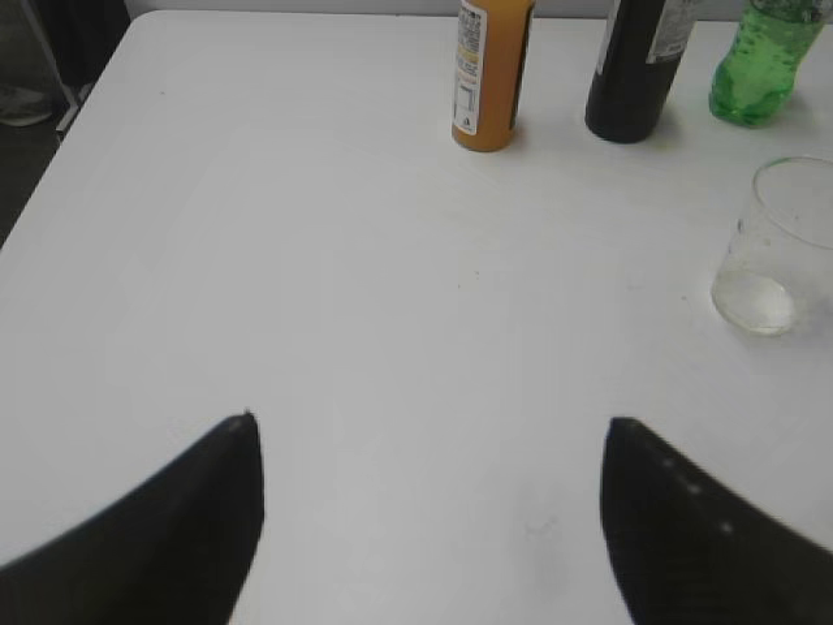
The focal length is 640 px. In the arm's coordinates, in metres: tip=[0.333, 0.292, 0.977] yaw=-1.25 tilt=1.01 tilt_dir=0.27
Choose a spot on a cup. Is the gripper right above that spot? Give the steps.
Cup: at (773, 283)
Spot straight below the gripper: below the picture
Gap right in the picture ~ 0.203 m
Gap up in the picture ~ 0.173 m
Picture right, in the arm's axes = (cos(yaw), sin(yaw)) = (cos(-1.25), sin(-1.25)) = (0.315, -0.949)
Picture up, in the arm's axes = (-sin(yaw), cos(yaw)) = (0.949, 0.315)
Move = gap right * picture right + gap up * picture up = 0.203 * (0.315, -0.949) + 0.173 * (0.949, 0.315) = (0.228, -0.138) m
Target = tip + move = (0.333, 0.292) + (0.228, -0.138) = (0.561, 0.154) m
Length of the move = sqrt(0.228**2 + (-0.138)**2) = 0.267 m
Lined up (within 0.02 m)? 0.267 >= 0.02, so no
